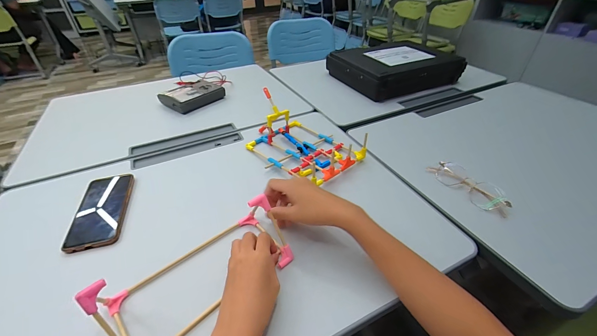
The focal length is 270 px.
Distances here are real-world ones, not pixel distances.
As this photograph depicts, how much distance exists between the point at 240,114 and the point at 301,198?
478 millimetres

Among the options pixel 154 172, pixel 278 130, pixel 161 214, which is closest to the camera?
pixel 161 214

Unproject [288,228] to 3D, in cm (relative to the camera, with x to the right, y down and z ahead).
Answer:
(-1.6, 9.8, 43.7)

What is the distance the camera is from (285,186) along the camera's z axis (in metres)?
0.403

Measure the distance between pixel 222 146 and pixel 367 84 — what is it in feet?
1.512

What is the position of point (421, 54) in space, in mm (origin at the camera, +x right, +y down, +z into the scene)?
(408, -374, 896)

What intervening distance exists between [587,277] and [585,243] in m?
0.103

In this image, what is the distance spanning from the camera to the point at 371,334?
90.3cm

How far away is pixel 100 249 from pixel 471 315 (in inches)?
19.97

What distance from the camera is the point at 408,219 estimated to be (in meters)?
0.453

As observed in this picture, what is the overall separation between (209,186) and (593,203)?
0.591m

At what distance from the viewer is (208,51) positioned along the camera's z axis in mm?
1365

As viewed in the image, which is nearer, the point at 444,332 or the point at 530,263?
the point at 444,332

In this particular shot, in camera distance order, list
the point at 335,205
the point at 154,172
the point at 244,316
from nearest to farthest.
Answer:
the point at 244,316 → the point at 335,205 → the point at 154,172

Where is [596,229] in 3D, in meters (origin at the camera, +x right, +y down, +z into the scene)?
(0.421, 0.087, 0.383)

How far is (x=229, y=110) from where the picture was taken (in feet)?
2.588

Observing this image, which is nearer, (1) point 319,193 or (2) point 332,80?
(1) point 319,193

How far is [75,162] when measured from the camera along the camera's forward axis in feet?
1.842

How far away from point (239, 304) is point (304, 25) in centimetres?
164.0

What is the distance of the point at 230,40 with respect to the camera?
139.2 cm

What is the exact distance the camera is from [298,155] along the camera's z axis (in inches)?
22.35

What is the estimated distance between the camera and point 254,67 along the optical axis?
1044 millimetres

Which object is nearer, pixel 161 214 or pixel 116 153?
pixel 161 214
